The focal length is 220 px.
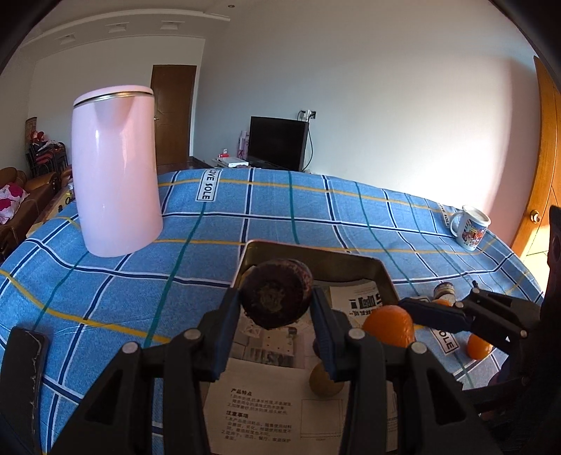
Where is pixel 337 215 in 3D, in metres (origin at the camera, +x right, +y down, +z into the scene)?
(0.120, -0.047, 0.396)

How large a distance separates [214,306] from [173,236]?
0.147 metres

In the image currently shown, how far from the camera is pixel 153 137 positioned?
24.1cm

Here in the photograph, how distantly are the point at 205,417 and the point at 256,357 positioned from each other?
0.066m

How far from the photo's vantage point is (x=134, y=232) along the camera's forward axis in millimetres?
241

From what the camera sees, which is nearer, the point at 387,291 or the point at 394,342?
the point at 394,342

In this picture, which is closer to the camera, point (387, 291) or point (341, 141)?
point (387, 291)

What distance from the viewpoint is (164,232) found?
297 mm

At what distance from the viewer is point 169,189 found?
1.215 feet

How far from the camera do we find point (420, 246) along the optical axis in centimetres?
36.4

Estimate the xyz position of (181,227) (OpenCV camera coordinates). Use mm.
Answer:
(-146, -19, 314)

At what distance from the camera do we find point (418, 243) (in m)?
0.376

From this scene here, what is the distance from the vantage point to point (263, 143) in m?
1.882

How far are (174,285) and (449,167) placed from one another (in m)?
1.390

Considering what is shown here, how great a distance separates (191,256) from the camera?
0.255m

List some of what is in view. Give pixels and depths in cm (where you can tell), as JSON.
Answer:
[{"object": "yellow-brown fruit", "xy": [324, 383], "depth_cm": 12.1}, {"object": "tall pink kettle", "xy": [117, 172], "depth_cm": 19.5}, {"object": "dark brown-purple round fruit", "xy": [275, 296], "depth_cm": 10.9}, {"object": "printed mug", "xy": [471, 228]}, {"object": "metal tray", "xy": [315, 257], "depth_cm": 22.8}]

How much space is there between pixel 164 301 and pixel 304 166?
1.769 meters

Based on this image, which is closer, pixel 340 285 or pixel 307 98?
pixel 340 285
